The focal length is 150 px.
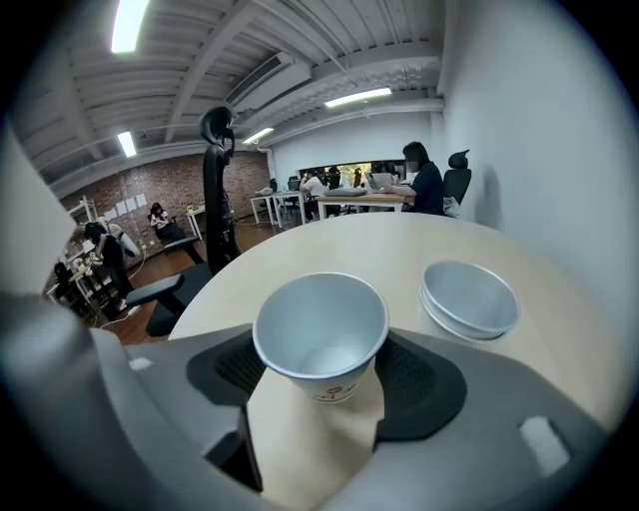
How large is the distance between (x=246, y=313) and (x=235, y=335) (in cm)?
17.0

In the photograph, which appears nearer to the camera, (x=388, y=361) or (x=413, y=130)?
(x=388, y=361)

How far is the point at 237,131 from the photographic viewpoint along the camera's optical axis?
3.418m

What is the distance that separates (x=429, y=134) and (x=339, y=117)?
2056 mm

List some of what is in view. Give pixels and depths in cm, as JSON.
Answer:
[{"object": "white paper cup", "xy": [319, 335], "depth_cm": 10.8}]

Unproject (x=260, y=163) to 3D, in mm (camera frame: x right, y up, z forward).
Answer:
(-2230, 3300, 4786)

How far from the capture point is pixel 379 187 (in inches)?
64.73

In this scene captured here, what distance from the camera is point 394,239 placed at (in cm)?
40.0

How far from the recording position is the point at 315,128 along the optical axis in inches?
140.04

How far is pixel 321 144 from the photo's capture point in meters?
3.722

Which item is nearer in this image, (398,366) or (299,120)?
(398,366)

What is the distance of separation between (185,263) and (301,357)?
10.320 ft

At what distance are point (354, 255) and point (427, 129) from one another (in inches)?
152.38

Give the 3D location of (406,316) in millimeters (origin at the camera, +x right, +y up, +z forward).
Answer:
(113, -84, 175)

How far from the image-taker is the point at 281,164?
478.7 centimetres

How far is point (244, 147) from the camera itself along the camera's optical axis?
413.1 centimetres

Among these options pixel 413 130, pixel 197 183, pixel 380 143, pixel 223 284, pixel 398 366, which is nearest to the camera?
pixel 398 366

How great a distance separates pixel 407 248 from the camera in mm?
345
